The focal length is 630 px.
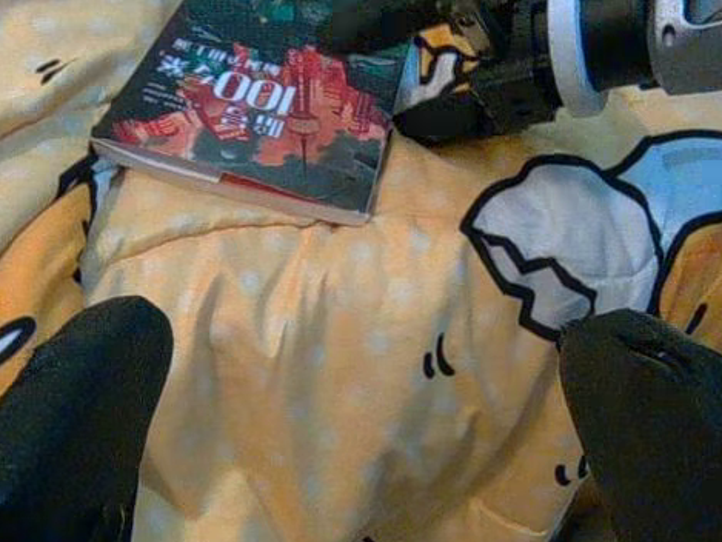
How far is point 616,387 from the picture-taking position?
0.089 m

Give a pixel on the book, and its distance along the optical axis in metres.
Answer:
(260, 74), 0.334 metres

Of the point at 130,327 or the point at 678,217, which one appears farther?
the point at 678,217

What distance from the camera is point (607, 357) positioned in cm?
9.2

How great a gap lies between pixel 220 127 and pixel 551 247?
0.170 meters

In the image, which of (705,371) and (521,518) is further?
(521,518)

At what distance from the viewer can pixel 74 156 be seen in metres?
0.280

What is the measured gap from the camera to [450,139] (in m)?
0.319

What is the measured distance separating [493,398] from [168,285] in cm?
16.5

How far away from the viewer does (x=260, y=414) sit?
279 mm

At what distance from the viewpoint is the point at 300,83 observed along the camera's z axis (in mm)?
335

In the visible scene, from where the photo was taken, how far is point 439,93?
32.8 cm

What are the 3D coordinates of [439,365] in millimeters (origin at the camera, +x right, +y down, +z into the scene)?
(36, 45, 296)

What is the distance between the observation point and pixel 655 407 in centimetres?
8.0

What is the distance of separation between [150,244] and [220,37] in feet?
0.456

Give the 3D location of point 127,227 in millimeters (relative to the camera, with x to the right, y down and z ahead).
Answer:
(-105, -19, 272)

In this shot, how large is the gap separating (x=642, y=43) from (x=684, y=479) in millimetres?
209

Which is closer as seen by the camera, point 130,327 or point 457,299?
point 130,327
